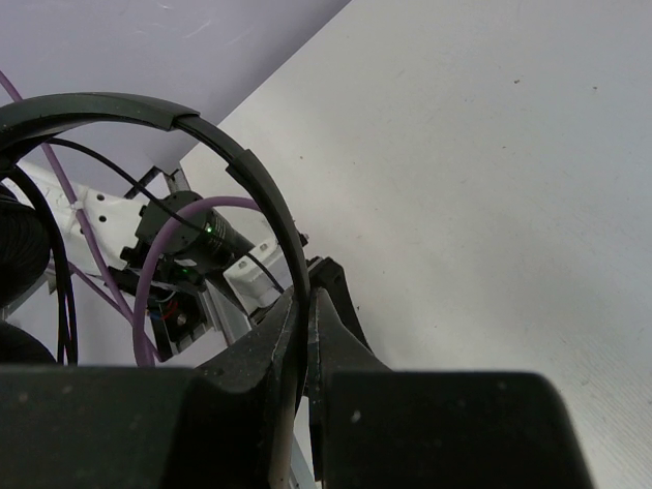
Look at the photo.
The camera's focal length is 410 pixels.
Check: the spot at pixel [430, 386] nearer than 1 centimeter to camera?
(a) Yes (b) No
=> (b)
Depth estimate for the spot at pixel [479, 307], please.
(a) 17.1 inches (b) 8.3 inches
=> (a)
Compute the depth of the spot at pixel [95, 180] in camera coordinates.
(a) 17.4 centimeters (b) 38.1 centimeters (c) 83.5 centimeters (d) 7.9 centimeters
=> (c)
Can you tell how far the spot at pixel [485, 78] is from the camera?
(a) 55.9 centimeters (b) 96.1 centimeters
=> (a)
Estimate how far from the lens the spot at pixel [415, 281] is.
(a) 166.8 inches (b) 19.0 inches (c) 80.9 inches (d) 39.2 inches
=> (b)
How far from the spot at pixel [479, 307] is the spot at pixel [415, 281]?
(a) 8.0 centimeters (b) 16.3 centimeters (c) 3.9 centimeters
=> (a)
